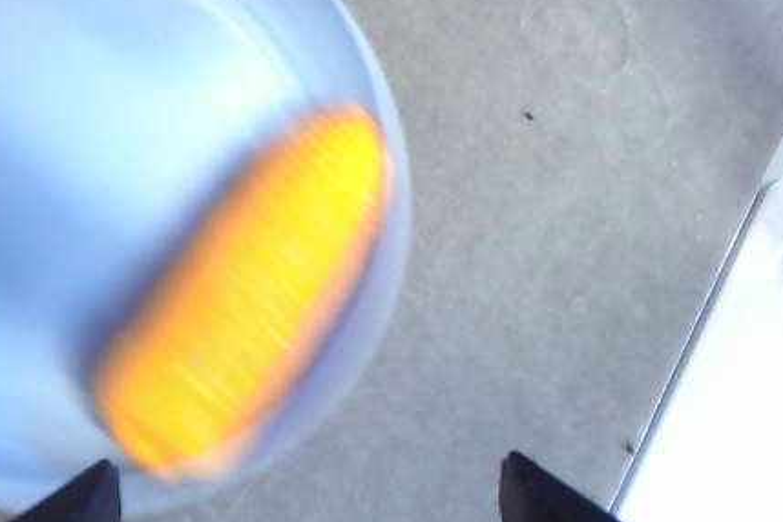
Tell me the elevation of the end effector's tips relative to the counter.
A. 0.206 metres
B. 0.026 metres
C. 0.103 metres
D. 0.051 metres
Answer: A. 0.206 metres
